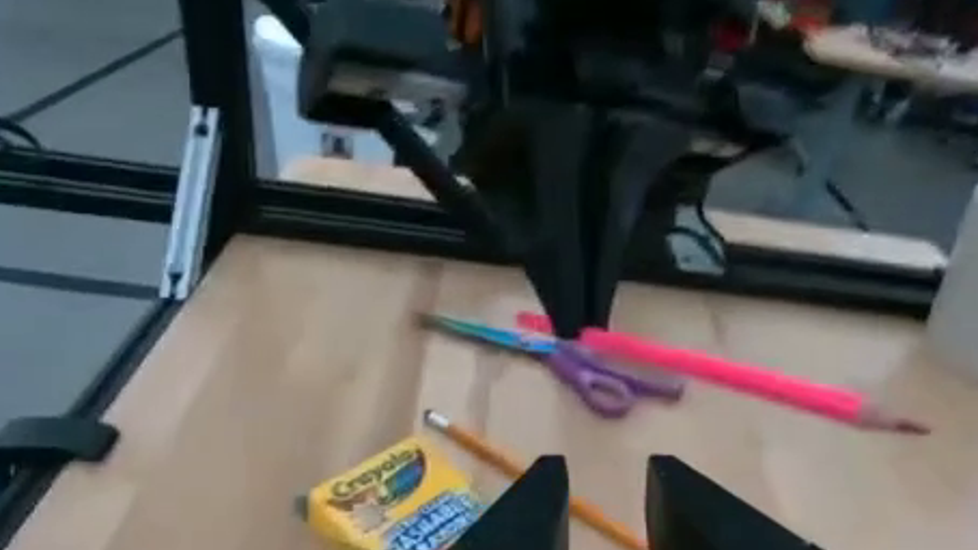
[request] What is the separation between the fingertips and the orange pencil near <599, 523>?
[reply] Around 30.2cm, I'd say.
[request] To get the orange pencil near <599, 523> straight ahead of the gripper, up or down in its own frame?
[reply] It's down in the gripper's frame.
